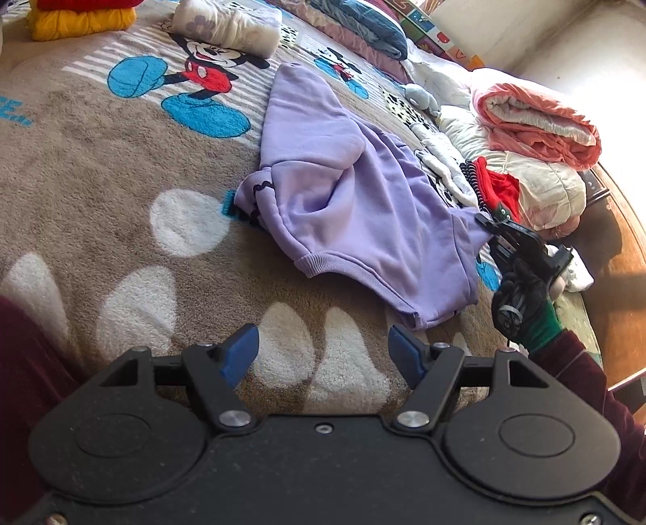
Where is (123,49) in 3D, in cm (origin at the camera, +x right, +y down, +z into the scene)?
(-29.2, -30.8, 28.0)

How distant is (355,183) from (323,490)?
0.383 m

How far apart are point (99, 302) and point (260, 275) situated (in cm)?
13.8

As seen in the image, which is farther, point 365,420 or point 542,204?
point 542,204

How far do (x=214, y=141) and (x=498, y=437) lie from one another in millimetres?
342

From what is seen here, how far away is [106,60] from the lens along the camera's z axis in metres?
0.250

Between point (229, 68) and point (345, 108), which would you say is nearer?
point (229, 68)

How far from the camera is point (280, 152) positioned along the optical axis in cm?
31.2

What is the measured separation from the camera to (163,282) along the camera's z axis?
200 mm

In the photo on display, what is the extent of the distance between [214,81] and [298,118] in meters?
0.140

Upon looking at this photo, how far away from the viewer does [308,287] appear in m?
0.284

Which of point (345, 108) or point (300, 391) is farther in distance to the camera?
point (345, 108)

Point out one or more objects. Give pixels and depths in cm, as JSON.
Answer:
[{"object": "Mickey Mouse blanket", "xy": [101, 170], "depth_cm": 19.9}, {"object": "lilac sweatshirt", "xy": [347, 194], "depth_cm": 33.2}, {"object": "red garment", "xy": [496, 186], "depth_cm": 82.2}, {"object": "rolled pink quilt", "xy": [537, 120], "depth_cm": 82.5}]

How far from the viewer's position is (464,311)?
0.445 meters

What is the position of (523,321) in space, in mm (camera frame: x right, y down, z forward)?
(296, 90, 371)

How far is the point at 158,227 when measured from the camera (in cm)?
21.5

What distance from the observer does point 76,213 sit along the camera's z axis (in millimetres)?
171

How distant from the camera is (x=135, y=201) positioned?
8.27 inches
